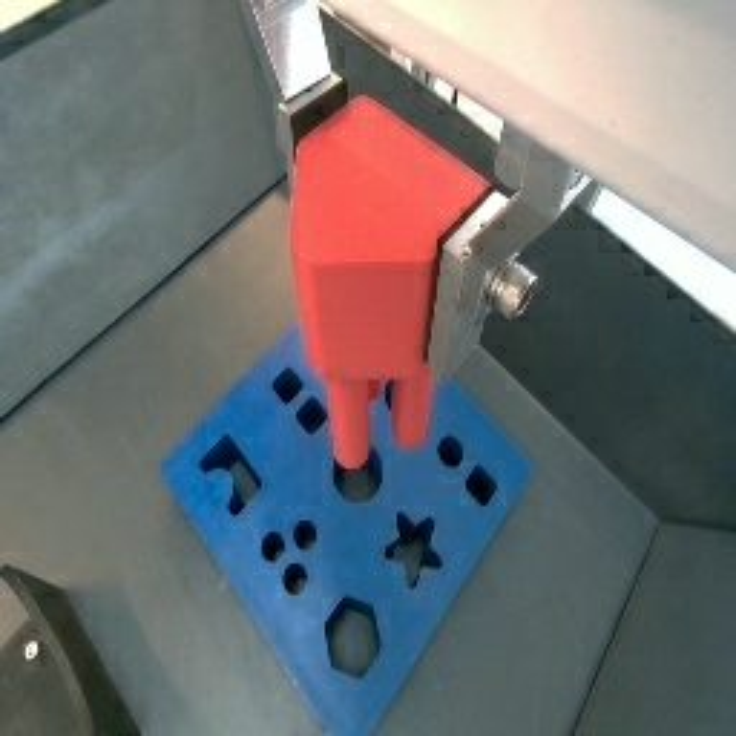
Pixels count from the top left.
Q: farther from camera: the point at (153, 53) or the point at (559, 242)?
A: the point at (153, 53)
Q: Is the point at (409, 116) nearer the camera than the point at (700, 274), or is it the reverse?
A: the point at (409, 116)
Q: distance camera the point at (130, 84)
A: approximately 47.9 centimeters
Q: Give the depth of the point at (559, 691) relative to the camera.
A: approximately 36.9 centimeters
